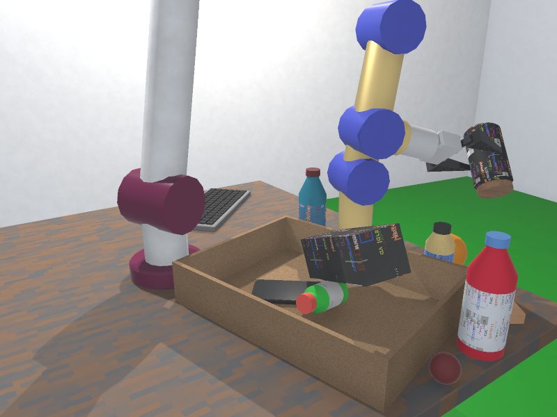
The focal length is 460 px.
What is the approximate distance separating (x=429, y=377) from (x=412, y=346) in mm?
67

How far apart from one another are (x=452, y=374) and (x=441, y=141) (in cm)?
48.6

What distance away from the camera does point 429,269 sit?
78.6 cm

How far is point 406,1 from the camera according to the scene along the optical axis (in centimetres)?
79.1

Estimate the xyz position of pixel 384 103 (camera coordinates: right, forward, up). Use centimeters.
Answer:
(19.4, 83.6, 19.1)

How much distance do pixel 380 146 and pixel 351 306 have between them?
0.294 meters

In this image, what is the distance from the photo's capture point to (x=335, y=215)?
1199 millimetres

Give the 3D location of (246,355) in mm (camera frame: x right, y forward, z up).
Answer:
(-45, 651, -209)

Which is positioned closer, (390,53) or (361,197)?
(390,53)

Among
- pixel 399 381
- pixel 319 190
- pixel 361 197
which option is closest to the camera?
pixel 399 381

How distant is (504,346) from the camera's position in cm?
64.2

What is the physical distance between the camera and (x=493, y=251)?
1.990ft

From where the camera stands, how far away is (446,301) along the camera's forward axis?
64.7 cm

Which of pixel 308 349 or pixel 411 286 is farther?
pixel 411 286

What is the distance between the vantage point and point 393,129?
0.832 metres

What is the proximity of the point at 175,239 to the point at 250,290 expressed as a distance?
0.167 metres

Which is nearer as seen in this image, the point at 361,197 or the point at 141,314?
the point at 141,314

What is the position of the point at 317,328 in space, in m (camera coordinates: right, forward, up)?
(0.049, 0.585, -0.153)

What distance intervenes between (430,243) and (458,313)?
14.4 centimetres

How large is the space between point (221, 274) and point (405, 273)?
360 millimetres

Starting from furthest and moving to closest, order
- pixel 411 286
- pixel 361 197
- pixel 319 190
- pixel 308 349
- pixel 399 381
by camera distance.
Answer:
1. pixel 319 190
2. pixel 361 197
3. pixel 411 286
4. pixel 308 349
5. pixel 399 381

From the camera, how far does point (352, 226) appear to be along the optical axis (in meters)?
0.928

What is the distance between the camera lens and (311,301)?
0.682 metres
